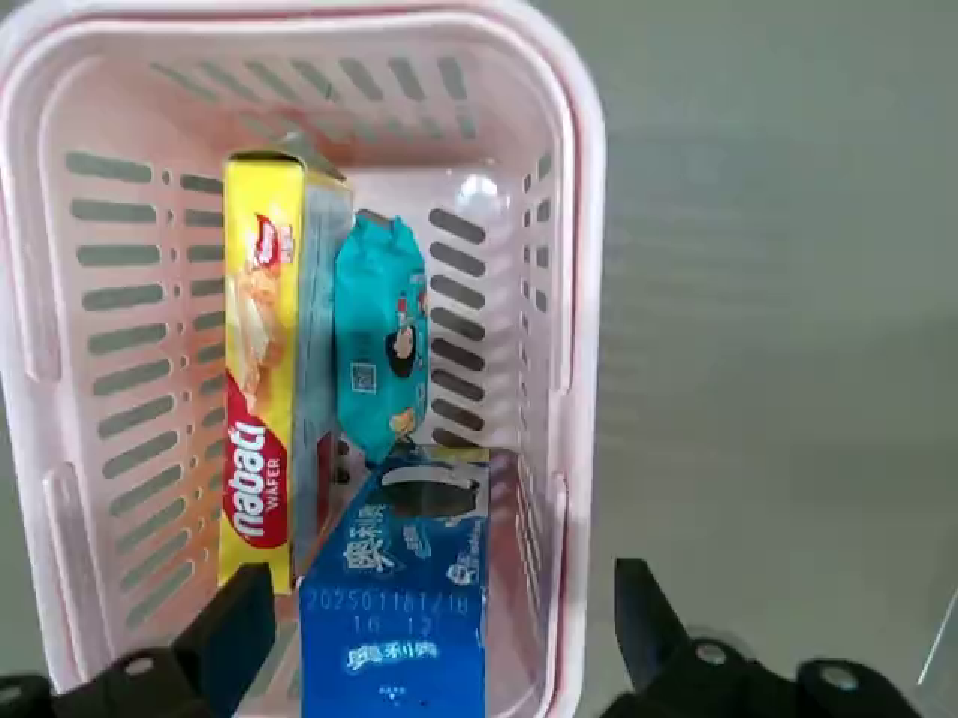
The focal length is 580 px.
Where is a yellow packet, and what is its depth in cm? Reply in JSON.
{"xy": [262, 404], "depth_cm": 24.8}
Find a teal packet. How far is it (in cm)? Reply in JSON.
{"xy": [382, 352], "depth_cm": 28.8}
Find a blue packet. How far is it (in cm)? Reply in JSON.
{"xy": [397, 599], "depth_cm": 17.6}
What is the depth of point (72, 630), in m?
0.214
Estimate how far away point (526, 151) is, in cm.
24.8
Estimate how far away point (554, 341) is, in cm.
19.4
